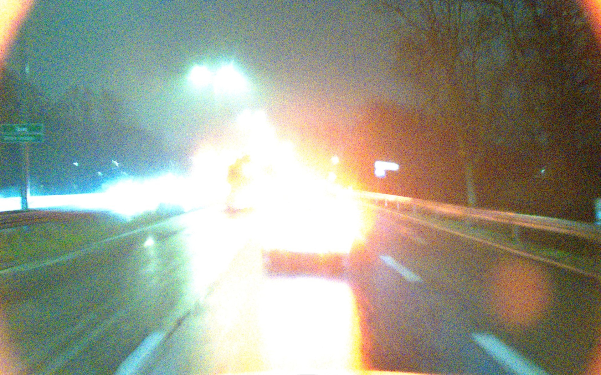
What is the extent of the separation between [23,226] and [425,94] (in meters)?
15.0

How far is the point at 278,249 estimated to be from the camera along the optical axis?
8970 mm

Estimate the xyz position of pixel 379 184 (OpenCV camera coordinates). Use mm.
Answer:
(5863, 3, 39775)

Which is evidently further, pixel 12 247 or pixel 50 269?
pixel 12 247

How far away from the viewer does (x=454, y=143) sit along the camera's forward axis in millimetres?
20872

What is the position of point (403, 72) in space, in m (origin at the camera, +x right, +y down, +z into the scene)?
(3.95, -4.32, 20.35)

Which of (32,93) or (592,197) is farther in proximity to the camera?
(592,197)

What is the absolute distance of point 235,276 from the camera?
848 centimetres

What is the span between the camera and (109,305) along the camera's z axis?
6194mm

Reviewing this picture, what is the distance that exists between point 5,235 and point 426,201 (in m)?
22.8

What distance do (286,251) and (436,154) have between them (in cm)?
3804

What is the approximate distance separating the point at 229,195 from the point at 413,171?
17.6 meters

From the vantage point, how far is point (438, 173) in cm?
3495

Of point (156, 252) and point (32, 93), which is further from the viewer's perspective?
point (32, 93)

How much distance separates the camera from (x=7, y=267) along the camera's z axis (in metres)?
8.99

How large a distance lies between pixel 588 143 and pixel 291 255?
49.8ft

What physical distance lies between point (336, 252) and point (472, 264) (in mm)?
3027

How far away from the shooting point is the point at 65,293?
7.00 meters

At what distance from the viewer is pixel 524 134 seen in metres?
20.0

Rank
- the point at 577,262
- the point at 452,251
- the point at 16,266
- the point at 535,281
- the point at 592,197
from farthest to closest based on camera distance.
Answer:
the point at 592,197
the point at 452,251
the point at 577,262
the point at 16,266
the point at 535,281

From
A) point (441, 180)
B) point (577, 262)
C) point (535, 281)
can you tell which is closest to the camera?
point (535, 281)

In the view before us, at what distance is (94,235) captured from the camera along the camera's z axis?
548 inches

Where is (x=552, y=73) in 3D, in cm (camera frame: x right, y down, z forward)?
(1083, -466, 2217)
